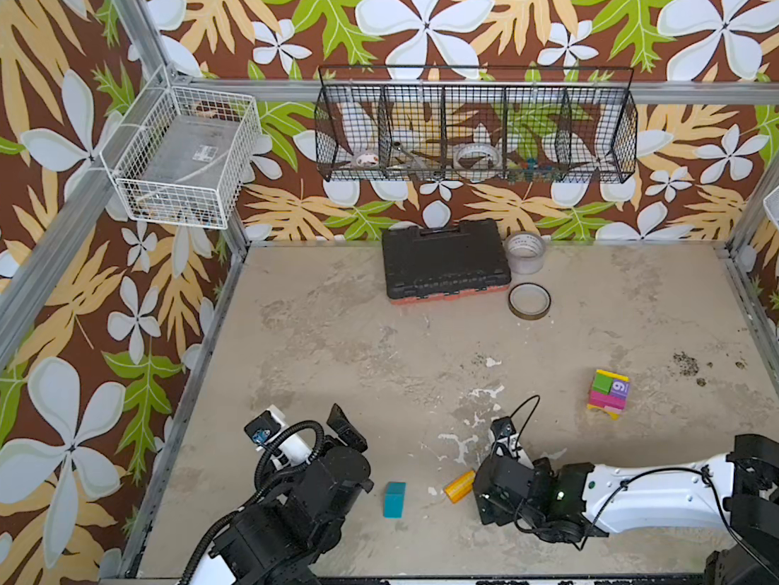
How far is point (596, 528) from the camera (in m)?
0.60
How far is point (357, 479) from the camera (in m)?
0.59
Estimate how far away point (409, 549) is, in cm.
81.3
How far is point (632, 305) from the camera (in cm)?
112.0
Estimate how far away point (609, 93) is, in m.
0.93
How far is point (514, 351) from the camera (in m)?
1.06
